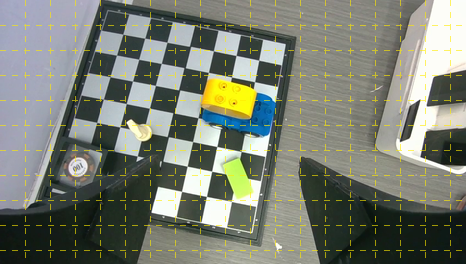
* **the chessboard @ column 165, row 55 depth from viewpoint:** 0.361 metres
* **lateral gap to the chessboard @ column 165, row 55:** left: 0.099 metres
